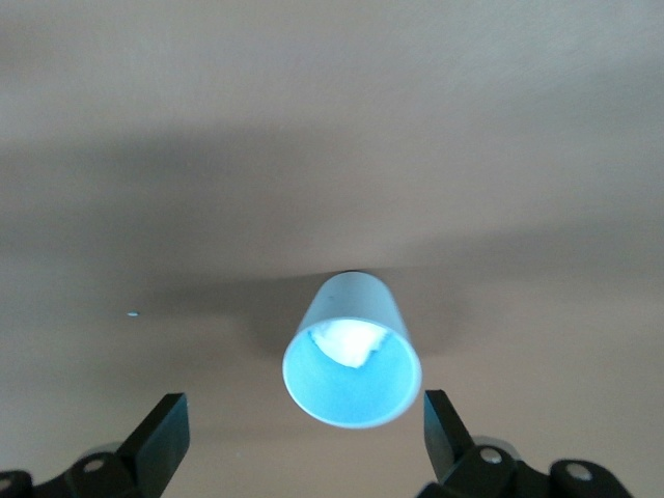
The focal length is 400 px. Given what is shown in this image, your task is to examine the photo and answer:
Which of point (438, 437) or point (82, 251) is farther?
point (82, 251)

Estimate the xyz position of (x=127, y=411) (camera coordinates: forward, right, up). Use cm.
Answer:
(36.0, -18.8, -14.5)

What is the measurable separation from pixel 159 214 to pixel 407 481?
0.318 metres

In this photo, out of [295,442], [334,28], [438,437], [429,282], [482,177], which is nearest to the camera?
[438,437]

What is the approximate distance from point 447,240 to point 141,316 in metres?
0.243

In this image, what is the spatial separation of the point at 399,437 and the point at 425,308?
0.130 metres

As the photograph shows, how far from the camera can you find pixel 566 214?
262 mm

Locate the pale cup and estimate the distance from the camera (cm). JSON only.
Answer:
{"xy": [353, 358], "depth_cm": 28.1}

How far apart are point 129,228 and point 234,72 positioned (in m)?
0.136

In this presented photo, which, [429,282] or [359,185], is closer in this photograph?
[359,185]

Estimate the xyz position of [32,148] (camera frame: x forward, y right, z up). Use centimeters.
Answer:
(27.2, -20.7, 7.0)

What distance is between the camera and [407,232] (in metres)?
0.276

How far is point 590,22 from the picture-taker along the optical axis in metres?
0.221

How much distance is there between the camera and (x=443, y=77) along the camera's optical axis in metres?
0.237

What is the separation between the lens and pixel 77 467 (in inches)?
4.01

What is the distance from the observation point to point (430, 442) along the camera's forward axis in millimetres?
141

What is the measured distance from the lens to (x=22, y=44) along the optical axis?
248 millimetres

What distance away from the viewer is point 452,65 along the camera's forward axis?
0.235 m
